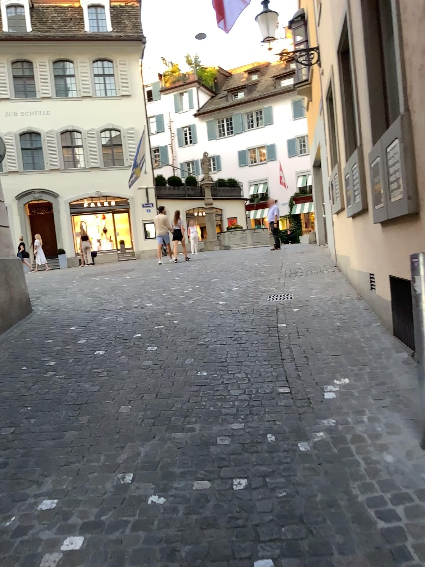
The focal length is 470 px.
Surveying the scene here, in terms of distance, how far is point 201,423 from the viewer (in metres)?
3.16

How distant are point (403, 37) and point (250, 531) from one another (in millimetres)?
3229

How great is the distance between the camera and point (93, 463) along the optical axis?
2.76 m

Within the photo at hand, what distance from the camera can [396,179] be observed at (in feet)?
12.0

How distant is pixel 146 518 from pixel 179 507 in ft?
0.55

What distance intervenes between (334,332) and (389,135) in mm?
2092

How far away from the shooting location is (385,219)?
13.4 feet

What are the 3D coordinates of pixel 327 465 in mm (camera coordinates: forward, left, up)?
(2541, -628, -1015)

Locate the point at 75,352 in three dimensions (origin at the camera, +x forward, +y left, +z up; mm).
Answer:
(4953, 1436, -789)

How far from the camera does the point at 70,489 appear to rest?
2504mm

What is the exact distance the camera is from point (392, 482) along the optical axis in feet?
7.63

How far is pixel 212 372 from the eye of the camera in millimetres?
4090

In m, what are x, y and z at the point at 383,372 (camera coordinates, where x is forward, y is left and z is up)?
(3.73, -1.36, -0.75)

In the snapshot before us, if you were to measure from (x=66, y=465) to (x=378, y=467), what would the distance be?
1.76 meters

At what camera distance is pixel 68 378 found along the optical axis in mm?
4207

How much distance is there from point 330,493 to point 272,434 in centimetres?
68

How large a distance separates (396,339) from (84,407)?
9.64ft

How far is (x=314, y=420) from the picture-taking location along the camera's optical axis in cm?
306
